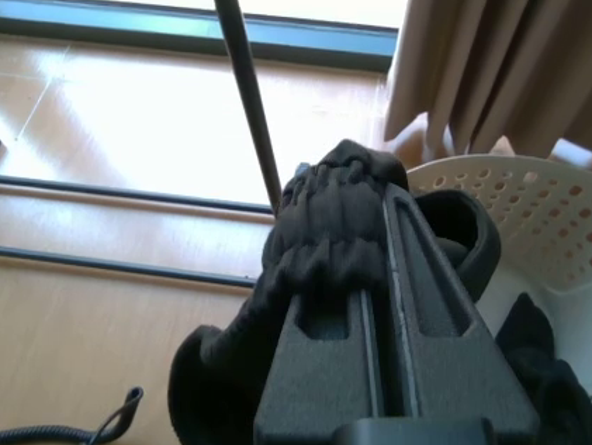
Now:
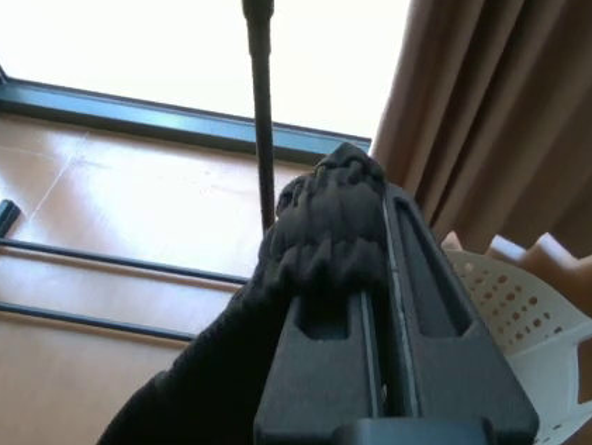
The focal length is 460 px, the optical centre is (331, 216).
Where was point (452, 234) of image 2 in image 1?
[503, 139]
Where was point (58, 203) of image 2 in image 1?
[43, 131]
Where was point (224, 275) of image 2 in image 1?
[231, 202]
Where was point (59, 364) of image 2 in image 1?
[54, 309]
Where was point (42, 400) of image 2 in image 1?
[39, 350]
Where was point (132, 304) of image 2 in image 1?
[130, 240]
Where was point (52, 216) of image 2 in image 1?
[38, 146]
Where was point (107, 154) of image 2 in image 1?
[92, 70]
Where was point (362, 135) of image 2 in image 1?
[387, 26]
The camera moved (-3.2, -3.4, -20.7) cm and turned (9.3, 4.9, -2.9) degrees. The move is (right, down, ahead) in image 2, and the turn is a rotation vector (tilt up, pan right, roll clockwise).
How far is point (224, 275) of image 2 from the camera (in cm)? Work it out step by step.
Match in image 1: (231, 202)
Lens distortion: small
Corrected for the turn = (231, 202) rotated by (-9.3, -4.9, 2.9) degrees = (187, 271)
Disparity in x = 187 - 224 = -37 px
Pixels from centre = 187 - 331 = -144 px
Depth = (focal length * move right - pixels from centre * move ahead) / disparity = (460 * (-3.2) - (-144) * (-20.7)) / (-37) = (-1472 - 2980.8) / (-37) = -4452.8 / (-37) = 120.3 cm
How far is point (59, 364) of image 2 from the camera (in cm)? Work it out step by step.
Match in image 1: (54, 309)
Lens distortion: small
Corrected for the turn = (54, 309) rotated by (-9.3, -4.9, 2.9) degrees = (-25, 381)
Disparity in x = -25 - 59 = -84 px
Pixels from centre = -25 - 331 = -356 px
Depth = (focal length * move right - pixels from centre * move ahead) / disparity = (460 * (-3.2) - (-356) * (-20.7)) / (-84) = (-1472 - 7369.2) / (-84) = -8841.2 / (-84) = 105.3 cm
